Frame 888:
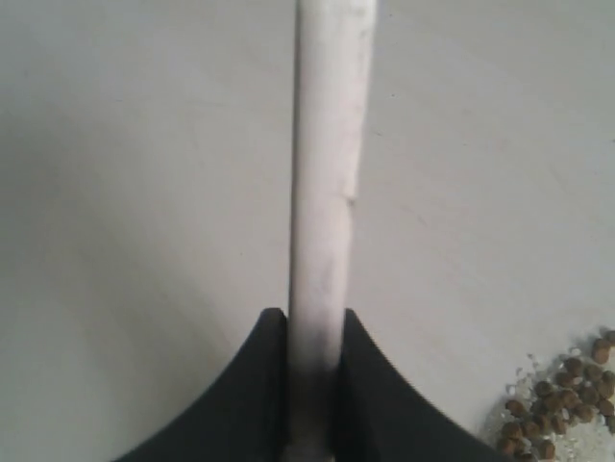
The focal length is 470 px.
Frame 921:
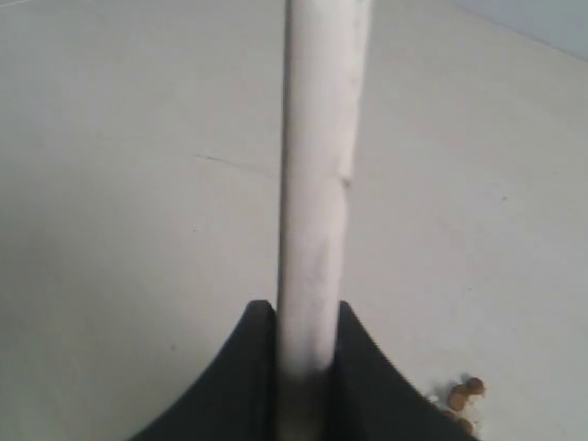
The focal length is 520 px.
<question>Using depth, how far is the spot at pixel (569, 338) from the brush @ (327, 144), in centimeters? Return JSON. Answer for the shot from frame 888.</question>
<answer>{"value_cm": 23}</answer>
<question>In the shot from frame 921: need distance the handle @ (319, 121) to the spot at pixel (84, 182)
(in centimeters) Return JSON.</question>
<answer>{"value_cm": 32}</answer>
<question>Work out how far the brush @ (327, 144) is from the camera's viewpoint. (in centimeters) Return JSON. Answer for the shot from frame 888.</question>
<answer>{"value_cm": 7}</answer>
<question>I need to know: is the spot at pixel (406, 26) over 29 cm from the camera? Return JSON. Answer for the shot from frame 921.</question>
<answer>{"value": true}</answer>
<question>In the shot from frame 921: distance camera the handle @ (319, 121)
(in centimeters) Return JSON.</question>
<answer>{"value_cm": 7}</answer>
